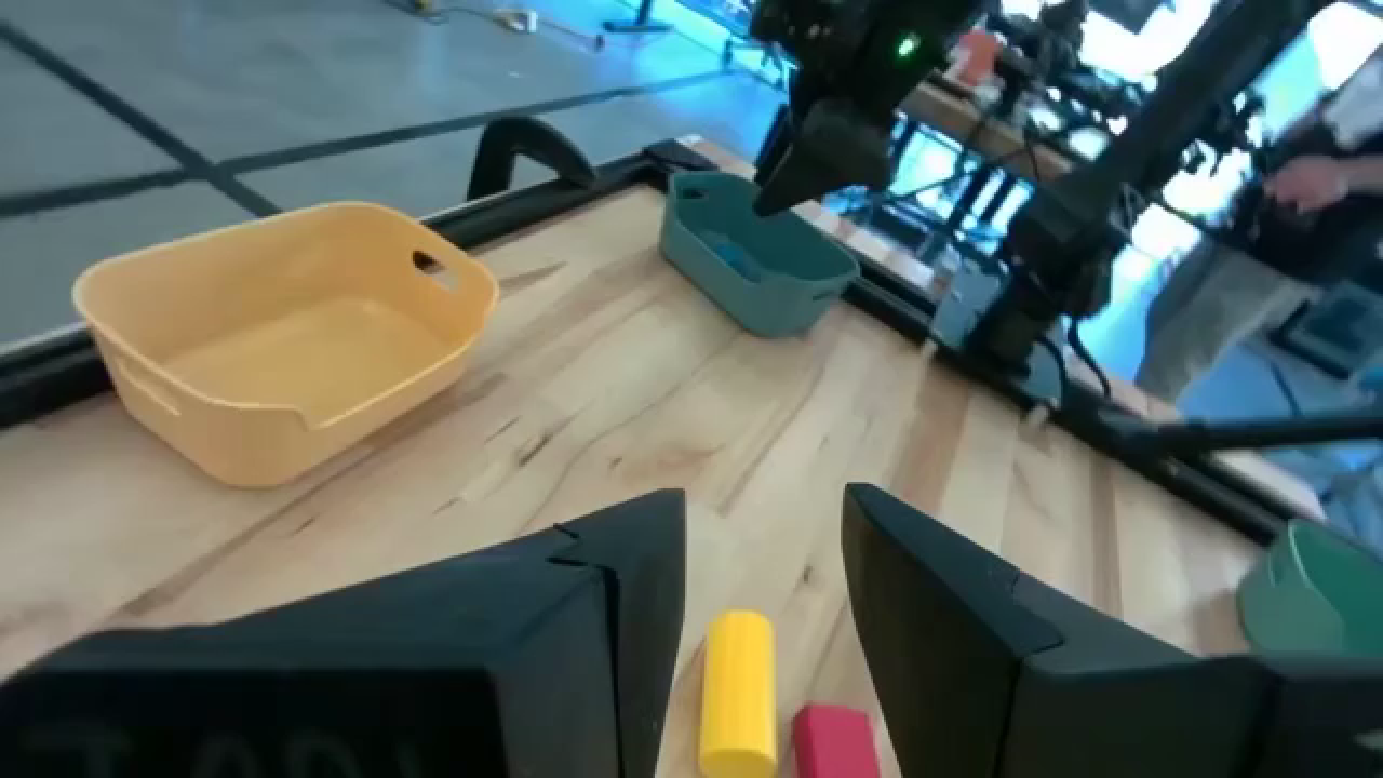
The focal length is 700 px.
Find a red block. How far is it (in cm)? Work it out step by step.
Location: (833, 742)
Opposite edges: (791, 741), (874, 741)
Apparent span = 874 - 791 = 83 px
Actual span ≈ 3.4 cm
Distance from the camera = focal length × actual span / apparent span = 700 × 3.4 / 83 = 28.7 cm
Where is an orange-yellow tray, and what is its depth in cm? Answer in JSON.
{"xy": [279, 346], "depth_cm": 34.6}
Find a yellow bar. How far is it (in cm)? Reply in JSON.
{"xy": [740, 688], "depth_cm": 27.5}
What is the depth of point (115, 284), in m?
0.274
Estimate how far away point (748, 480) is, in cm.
40.8
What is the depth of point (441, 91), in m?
2.697
